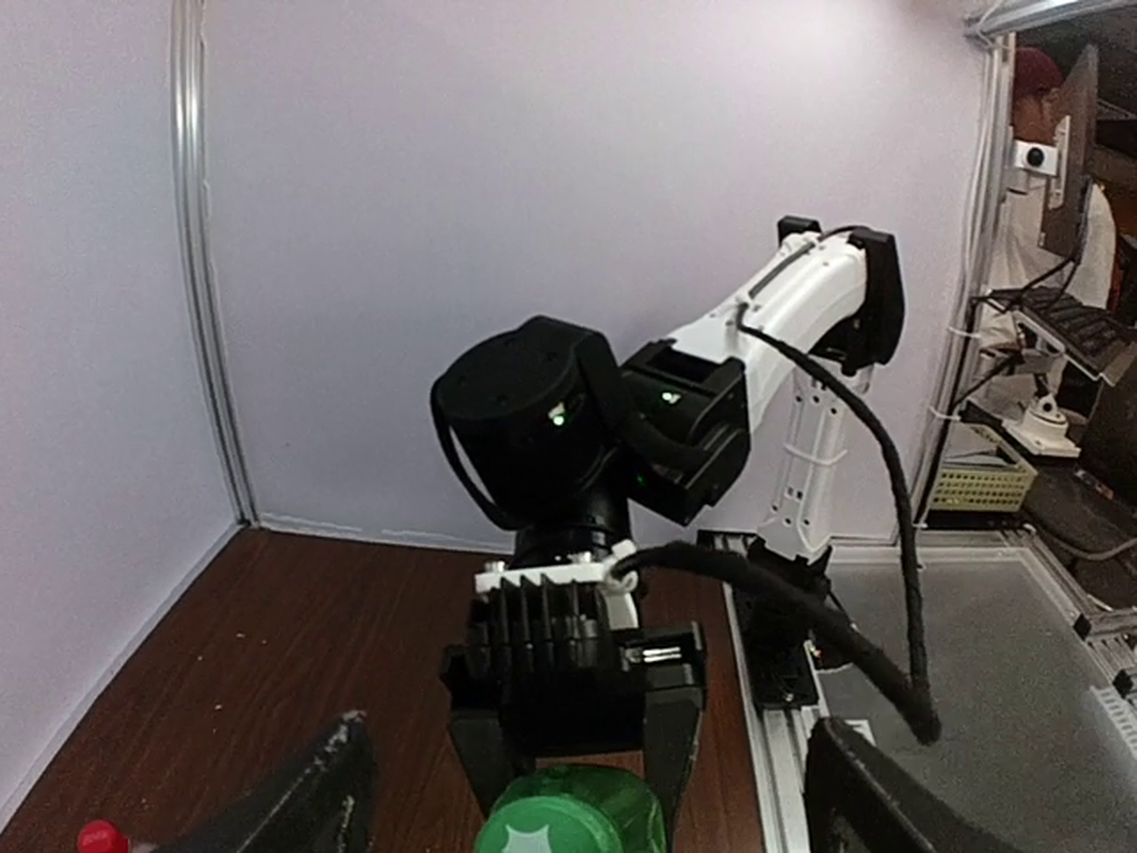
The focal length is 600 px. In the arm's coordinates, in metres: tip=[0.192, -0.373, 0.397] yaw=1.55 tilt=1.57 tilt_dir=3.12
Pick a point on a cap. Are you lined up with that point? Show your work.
Cap: at (535, 825)
Spot straight below the gripper: (590, 815)
Gap right in the image ~ -0.011 m
Gap up in the image ~ -0.002 m
Image right, in the arm's axes = (cos(yaw), sin(yaw)) = (cos(1.55), sin(1.55)) = (0.021, 1.000)
Image up, in the arm's axes = (-sin(yaw), cos(yaw)) = (-1.000, 0.021)
Move = gap right * image right + gap up * image up = -0.011 * (0.021, 1.000) + (-0.002) * (-1.000, 0.021) = (0.002, -0.011) m
Target = tip + move = (0.192, -0.373) + (0.002, -0.011) = (0.194, -0.384) m
Distance to move = sqrt(0.002**2 + (-0.011)**2) = 0.011 m
Lined up (within 0.02 m)? 0.011 < 0.02, so yes
